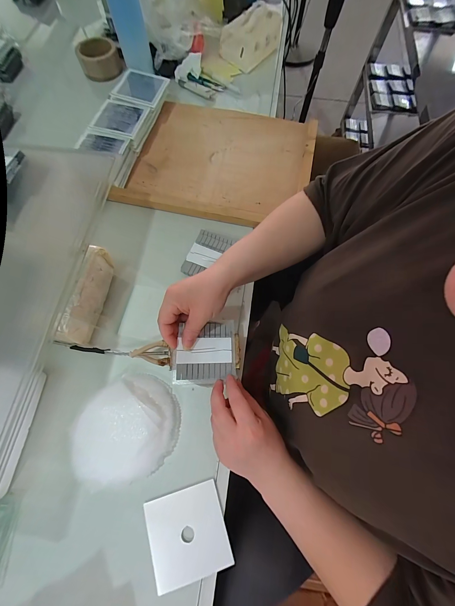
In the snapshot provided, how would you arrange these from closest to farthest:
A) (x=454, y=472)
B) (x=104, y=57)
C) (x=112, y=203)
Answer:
(x=454, y=472) → (x=112, y=203) → (x=104, y=57)

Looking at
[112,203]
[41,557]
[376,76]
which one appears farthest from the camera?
[376,76]

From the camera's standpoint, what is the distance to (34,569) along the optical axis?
31.5 centimetres

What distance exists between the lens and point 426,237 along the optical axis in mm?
206

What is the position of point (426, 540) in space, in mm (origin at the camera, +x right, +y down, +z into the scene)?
(144, 172, 185)

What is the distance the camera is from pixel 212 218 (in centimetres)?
49.0

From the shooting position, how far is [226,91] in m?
0.643

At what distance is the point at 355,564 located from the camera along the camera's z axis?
25.8 centimetres

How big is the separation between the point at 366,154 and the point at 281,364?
0.294 metres

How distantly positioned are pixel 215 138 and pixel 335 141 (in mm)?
575

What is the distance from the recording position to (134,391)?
36.6cm

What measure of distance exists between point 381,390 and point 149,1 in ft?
3.044

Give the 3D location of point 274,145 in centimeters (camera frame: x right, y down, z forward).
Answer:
(10.4, -34.4, 55.7)

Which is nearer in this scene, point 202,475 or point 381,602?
point 381,602

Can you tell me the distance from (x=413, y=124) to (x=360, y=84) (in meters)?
0.747

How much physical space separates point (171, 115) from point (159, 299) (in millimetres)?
470

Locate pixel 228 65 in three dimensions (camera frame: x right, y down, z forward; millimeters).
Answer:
(1, -632, 679)

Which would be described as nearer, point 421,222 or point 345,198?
point 421,222

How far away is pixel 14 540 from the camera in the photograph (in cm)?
32.5

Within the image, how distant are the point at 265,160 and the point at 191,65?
0.365 meters

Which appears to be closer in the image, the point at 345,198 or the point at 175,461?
the point at 345,198

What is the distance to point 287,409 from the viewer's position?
32.1 centimetres

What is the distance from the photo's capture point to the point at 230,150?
21.99 inches
